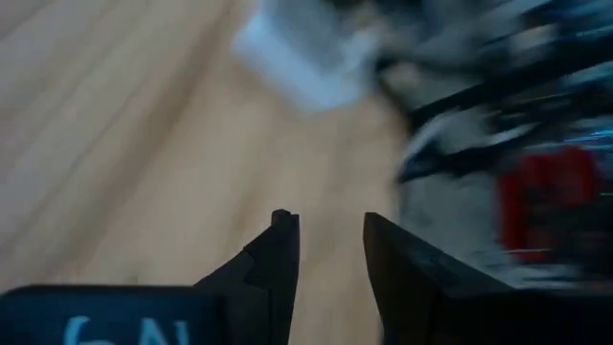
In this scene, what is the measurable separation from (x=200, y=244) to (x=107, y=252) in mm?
87

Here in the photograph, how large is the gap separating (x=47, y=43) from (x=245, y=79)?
0.704ft

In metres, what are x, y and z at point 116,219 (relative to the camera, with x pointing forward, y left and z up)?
(0.280, 0.175, -0.040)

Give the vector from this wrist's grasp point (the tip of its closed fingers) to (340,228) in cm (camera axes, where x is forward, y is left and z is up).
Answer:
(40.1, -4.2, -6.7)

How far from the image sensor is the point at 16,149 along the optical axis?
0.240 meters

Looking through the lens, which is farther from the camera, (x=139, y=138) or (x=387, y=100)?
(x=387, y=100)

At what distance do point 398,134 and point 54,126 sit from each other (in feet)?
2.151

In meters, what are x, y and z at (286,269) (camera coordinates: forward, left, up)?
(0.076, 0.005, -0.023)

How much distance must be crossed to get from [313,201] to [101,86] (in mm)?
303

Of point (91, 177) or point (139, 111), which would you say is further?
point (139, 111)

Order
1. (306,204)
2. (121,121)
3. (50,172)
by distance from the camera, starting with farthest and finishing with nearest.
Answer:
(306,204)
(121,121)
(50,172)

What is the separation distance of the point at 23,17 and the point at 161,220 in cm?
20.8

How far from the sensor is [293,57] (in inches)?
16.23

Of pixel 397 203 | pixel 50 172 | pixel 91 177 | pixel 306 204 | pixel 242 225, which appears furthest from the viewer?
pixel 397 203

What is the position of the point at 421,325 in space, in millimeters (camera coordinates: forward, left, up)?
(67, -25, -32)

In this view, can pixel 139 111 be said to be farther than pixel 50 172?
Yes

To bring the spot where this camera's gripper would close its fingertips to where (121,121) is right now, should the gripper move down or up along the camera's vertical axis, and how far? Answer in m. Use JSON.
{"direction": "up", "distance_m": 0.072}

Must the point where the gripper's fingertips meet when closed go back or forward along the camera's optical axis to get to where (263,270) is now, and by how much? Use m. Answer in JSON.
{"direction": "back", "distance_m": 0.045}

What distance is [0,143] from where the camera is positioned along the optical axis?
0.770 ft

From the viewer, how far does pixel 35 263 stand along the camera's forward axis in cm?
23.5

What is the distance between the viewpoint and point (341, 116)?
584 millimetres

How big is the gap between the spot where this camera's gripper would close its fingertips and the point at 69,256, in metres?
0.253

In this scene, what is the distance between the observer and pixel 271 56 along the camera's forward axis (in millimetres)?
420

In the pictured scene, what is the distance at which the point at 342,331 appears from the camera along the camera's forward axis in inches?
18.25

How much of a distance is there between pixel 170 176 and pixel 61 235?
105mm

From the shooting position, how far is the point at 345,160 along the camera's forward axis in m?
0.561

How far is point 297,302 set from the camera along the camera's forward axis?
16.24 inches
